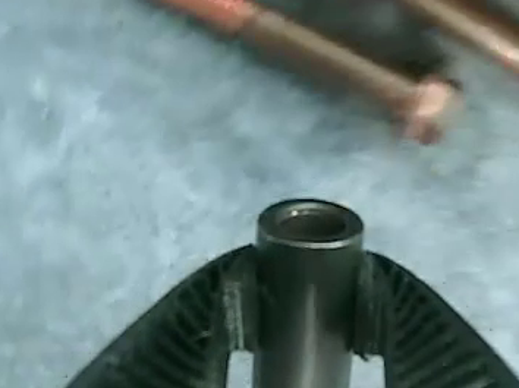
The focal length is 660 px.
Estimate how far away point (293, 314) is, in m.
0.113
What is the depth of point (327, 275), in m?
0.111
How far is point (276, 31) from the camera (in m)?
0.137
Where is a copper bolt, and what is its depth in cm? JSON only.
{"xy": [421, 106], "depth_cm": 13.3}
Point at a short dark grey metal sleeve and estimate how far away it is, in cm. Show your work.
Location: (311, 252)
Endpoints: (259, 309), (354, 310)
Apparent size = √((354 − 259)² + (310 − 309)²) = 95 px
Actual size ≈ 1.7 cm
Distance = focal length × actual size ÷ apparent size = 660 × 1.7 ÷ 95 = 11.8 cm
